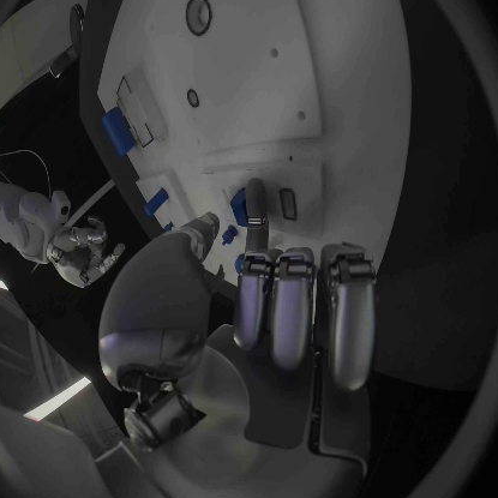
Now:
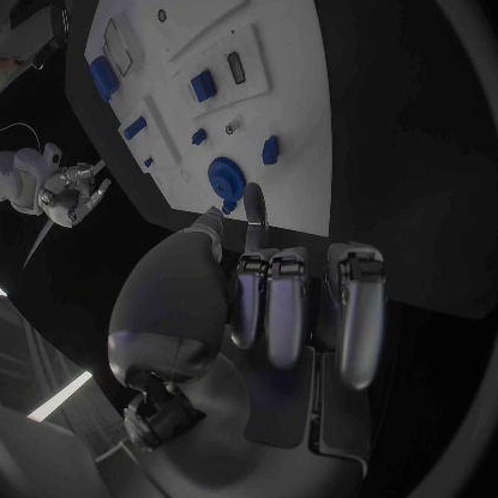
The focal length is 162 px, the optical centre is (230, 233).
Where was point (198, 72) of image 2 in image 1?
[238, 186]
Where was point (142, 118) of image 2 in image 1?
[164, 191]
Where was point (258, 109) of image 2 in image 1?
[302, 241]
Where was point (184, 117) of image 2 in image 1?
[213, 209]
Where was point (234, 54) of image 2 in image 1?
[289, 191]
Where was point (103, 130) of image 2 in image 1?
[120, 169]
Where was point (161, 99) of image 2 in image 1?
[187, 181]
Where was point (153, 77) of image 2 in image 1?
[178, 156]
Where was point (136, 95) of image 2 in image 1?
[157, 162]
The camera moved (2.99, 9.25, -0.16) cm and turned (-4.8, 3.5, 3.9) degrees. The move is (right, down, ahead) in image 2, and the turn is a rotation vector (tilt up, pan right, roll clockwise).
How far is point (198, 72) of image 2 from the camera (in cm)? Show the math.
Match in image 1: (238, 186)
Lens distortion: too large to triangulate
Estimated depth ≈ 13.9 cm
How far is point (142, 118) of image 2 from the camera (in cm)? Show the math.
Match in image 1: (164, 191)
Lens distortion: too large to triangulate
Estimated depth ≈ 22.1 cm
